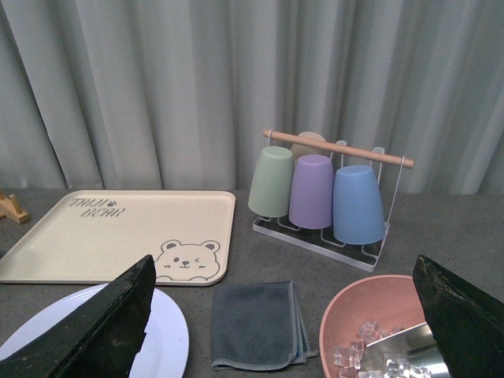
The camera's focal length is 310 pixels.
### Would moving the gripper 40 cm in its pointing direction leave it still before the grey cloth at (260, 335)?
No

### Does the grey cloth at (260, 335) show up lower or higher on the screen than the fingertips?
Lower

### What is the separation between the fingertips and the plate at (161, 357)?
Approx. 33.2 cm

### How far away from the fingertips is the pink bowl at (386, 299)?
Approx. 33.2 cm

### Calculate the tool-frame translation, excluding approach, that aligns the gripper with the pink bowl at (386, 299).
15.2 cm to the right, 22.9 cm down

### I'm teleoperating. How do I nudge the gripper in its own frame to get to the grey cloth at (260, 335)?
0.1 cm to the right, 29.2 cm down, 18.2 cm forward

